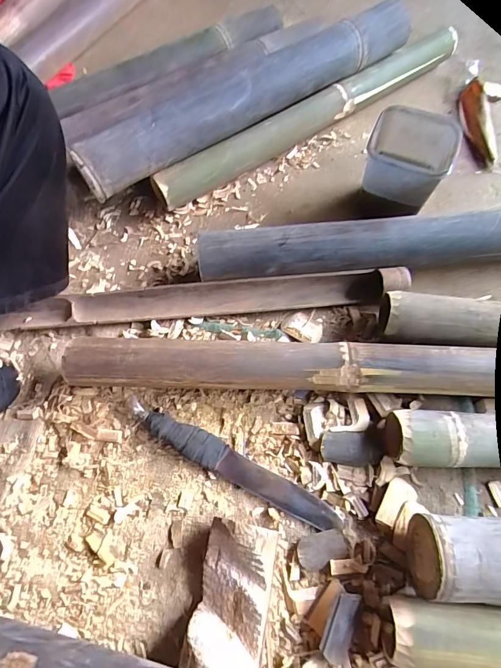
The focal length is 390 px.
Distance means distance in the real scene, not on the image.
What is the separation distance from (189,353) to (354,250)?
252mm

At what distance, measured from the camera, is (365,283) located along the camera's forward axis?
0.536 meters

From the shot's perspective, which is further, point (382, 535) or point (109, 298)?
point (109, 298)

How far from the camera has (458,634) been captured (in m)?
0.343

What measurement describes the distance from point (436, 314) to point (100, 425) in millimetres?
434

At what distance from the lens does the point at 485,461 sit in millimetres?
419

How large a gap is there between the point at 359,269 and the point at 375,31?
0.364 metres

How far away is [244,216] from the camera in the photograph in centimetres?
61.1

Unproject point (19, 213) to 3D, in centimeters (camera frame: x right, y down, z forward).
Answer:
(-24.2, -12.7, 40.4)

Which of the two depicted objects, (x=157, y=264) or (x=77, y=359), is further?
(x=157, y=264)

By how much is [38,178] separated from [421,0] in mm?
812

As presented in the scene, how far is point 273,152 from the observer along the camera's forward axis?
0.626 m

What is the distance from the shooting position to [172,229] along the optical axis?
614mm

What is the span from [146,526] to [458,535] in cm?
32.2

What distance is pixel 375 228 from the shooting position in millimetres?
506

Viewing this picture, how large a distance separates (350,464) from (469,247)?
12.50 inches

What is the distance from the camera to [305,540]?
16.67 inches

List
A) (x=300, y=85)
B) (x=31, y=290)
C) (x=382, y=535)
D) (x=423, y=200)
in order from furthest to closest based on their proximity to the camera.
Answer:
(x=300, y=85), (x=423, y=200), (x=31, y=290), (x=382, y=535)

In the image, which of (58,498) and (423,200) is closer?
(58,498)

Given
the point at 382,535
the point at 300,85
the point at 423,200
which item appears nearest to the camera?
the point at 382,535

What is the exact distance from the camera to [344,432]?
454 mm

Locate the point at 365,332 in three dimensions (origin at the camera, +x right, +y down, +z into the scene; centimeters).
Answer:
(15.5, -0.2, 51.7)

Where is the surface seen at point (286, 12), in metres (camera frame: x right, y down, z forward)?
(0.069, -0.616, 0.739)
